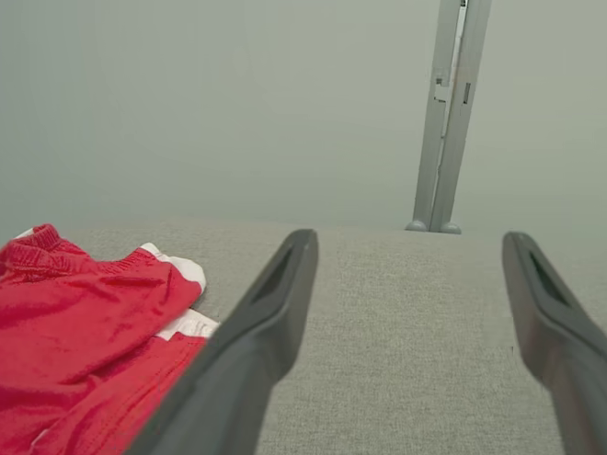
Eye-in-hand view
### Give the depth of point (469,302) relative to the camera. [cm] Reply in plain English.
By my estimate, point (469,302) is 36.2 cm from the camera.

### Point (154,328) is it farther from camera than point (553,16)?
Nope.

### Which would the camera see as farther away: point (295,392) or point (133,259)? Reply in plain English.
Of point (295,392) and point (133,259), the more distant from the viewpoint is point (133,259).

### What distance separates point (590,199) from the camera? [cm] Reply in plain English.
The distance from the camera to point (590,199) is 77.5 cm.

### does point (62,441) exceed 50 cm in distance from the camera
Nope.

### Point (469,302) is how far from point (133,259)? [cm] Reply in plain English.
The distance from point (133,259) to point (469,302) is 27.7 cm.

